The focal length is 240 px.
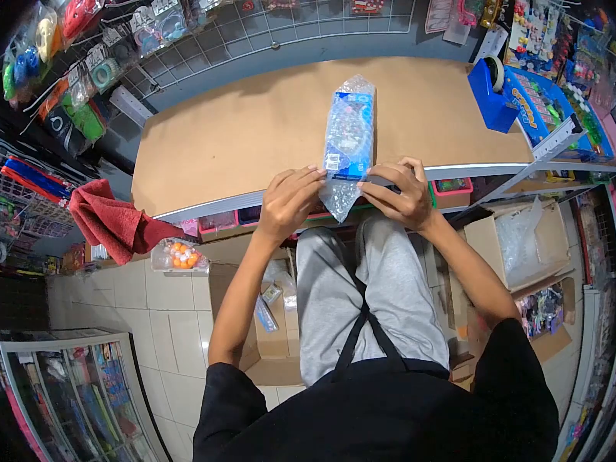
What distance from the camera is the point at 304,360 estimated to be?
0.469 metres

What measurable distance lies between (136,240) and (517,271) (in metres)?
1.029

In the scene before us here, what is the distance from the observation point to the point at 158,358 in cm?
107.8

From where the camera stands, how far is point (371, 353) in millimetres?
440

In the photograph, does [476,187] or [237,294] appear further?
[476,187]

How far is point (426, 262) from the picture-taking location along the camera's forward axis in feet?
3.259

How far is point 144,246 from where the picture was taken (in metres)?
0.401

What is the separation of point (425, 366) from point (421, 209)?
0.324 m

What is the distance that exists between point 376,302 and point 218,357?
360 millimetres

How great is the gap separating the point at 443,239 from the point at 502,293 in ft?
0.454

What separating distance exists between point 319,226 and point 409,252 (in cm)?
26.3

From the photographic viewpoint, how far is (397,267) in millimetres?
494

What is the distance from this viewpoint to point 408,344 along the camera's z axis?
0.428m

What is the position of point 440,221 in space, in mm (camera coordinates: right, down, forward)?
(220, -16, 351)

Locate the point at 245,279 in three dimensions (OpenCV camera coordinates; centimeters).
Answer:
(-10.4, 8.0, 37.7)

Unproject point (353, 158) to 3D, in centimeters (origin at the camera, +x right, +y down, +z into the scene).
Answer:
(6.7, -10.9, 34.0)

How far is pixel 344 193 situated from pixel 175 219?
1.084 ft

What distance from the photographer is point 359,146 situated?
0.345 meters

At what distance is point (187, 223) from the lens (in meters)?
1.063
